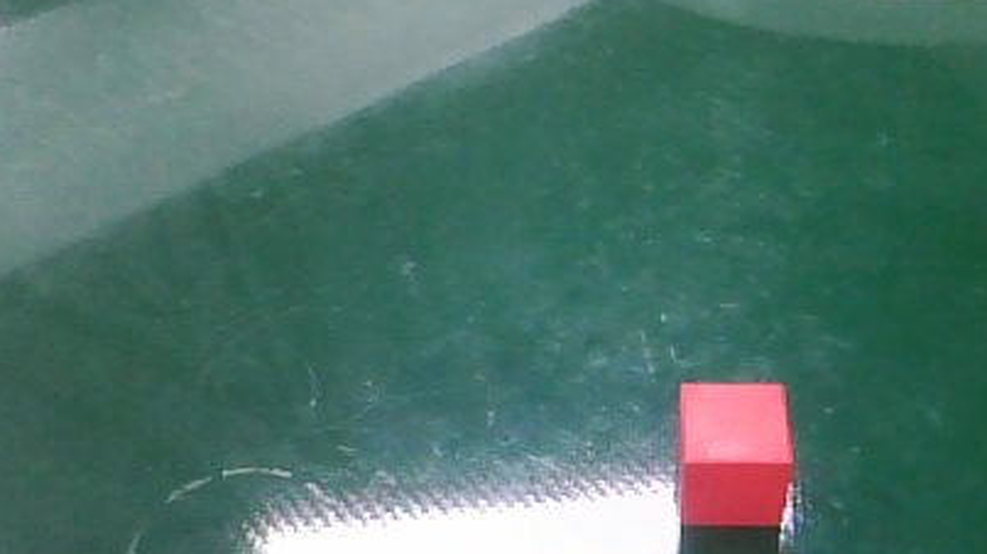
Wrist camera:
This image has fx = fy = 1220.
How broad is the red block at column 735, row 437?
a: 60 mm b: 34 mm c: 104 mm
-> b
